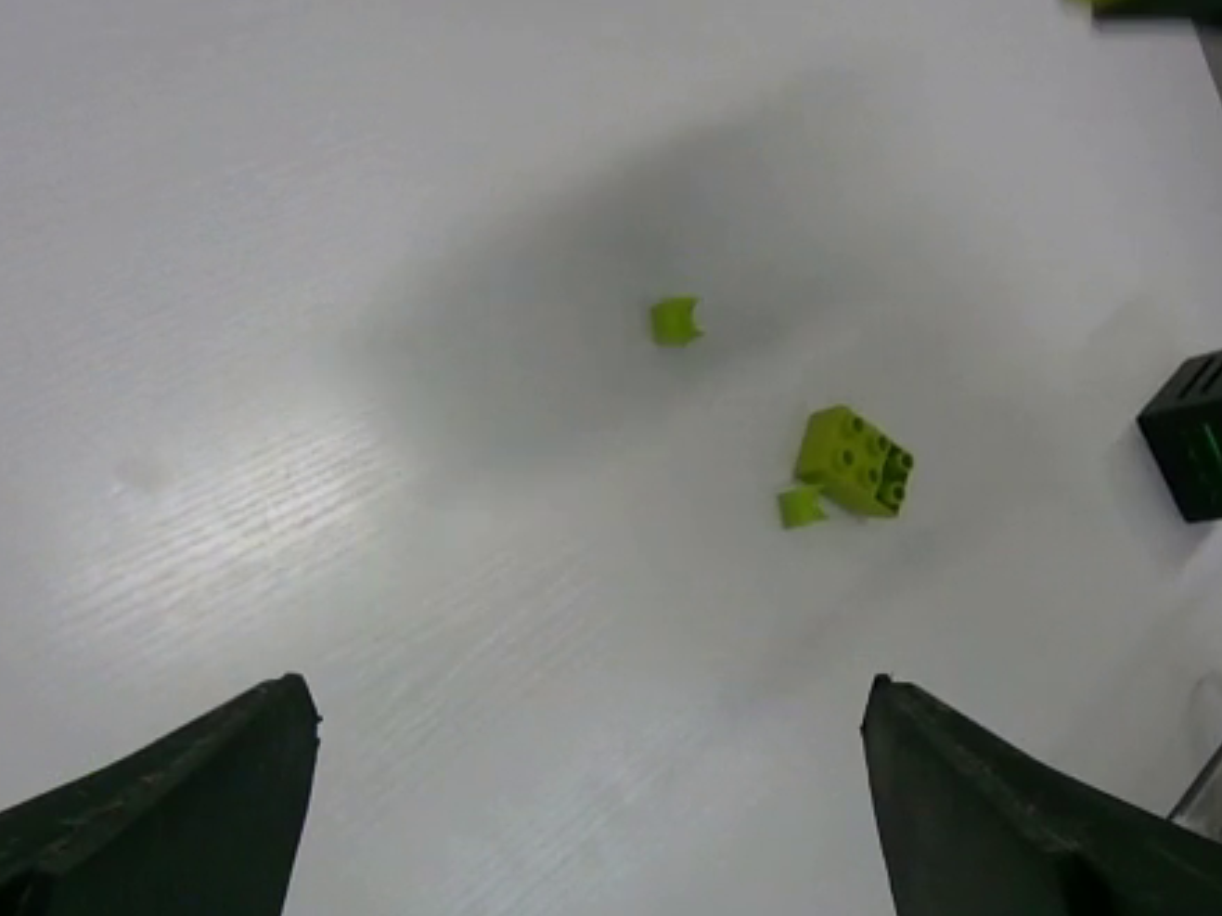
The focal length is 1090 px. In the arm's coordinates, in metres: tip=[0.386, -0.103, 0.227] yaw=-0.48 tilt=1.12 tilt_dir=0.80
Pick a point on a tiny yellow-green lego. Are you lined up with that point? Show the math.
Tiny yellow-green lego: at (675, 327)
Where the gripper would land, going straight down: (245, 738)
Gap right in the image ≈ 0.154 m
Gap up in the image ≈ 0.161 m
Image right, in the arm's axes = (cos(yaw), sin(yaw)) = (cos(-0.48), sin(-0.48)) = (0.887, -0.462)
Image up, in the arm's axes = (-sin(yaw), cos(yaw)) = (0.462, 0.887)
Move = gap right × image right + gap up × image up = 0.154 × (0.887, -0.462) + 0.161 × (0.462, 0.887) = (0.211, 0.072) m
New position = tip + move = (0.386, -0.103) + (0.211, 0.072) = (0.597, -0.031) m
Distance to move = √(0.211² + 0.072²) = 0.223 m
Lined up (within 0.02 m)? 0.223 ≥ 0.02, so no
